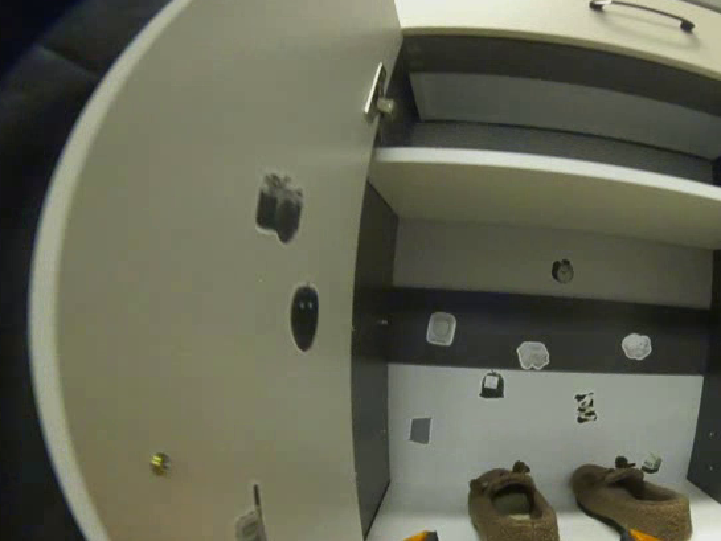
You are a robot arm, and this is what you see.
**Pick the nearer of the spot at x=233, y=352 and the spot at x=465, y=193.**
the spot at x=233, y=352

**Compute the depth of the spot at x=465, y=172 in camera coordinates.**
Depth: 366 millimetres.

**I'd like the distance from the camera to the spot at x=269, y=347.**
Maybe 208 millimetres.

